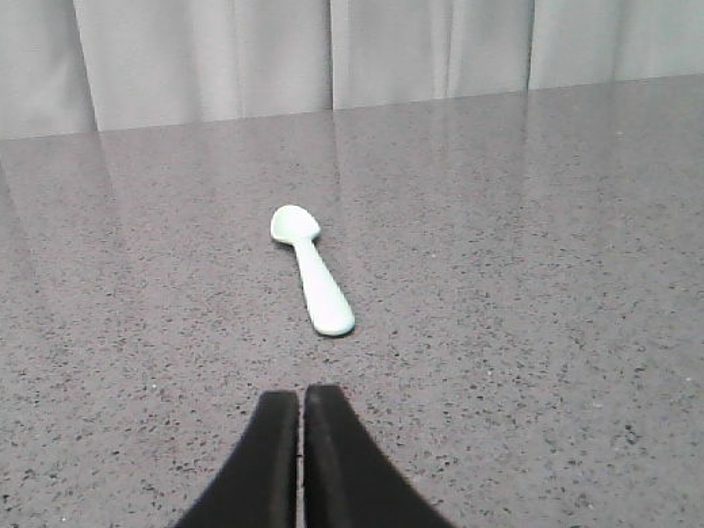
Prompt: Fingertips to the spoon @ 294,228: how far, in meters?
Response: 0.330 m

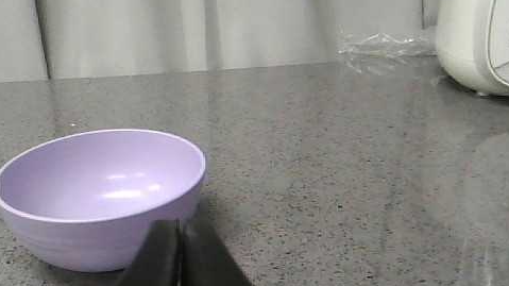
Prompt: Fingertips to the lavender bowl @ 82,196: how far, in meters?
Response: 0.273 m

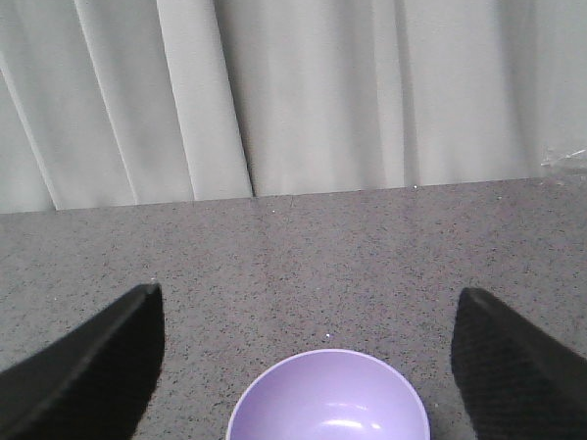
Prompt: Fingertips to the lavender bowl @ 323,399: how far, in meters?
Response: 0.285 m

